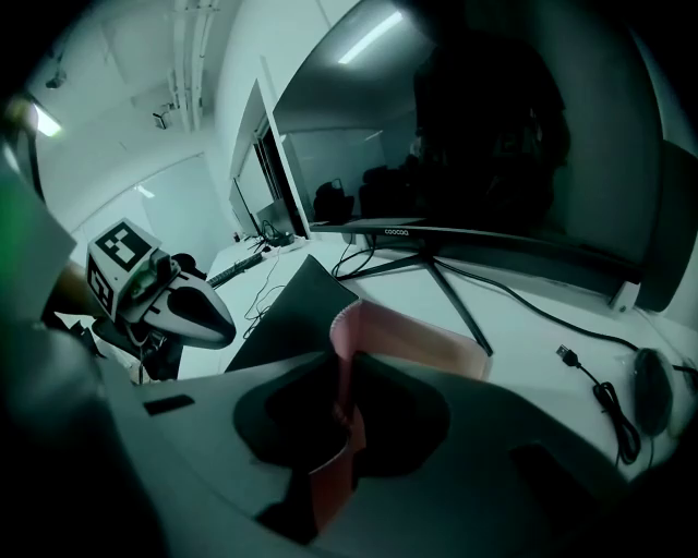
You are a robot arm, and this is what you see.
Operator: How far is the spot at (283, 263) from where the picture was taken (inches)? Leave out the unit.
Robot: 25.0
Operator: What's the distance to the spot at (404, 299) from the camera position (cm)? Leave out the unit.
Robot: 27.2
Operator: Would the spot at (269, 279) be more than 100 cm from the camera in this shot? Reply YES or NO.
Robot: NO
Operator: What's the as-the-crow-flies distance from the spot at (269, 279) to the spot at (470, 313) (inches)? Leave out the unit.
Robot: 21.7
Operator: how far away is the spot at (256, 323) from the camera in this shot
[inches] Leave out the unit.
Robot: 12.9
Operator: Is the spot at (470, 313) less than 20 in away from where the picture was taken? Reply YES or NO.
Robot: YES
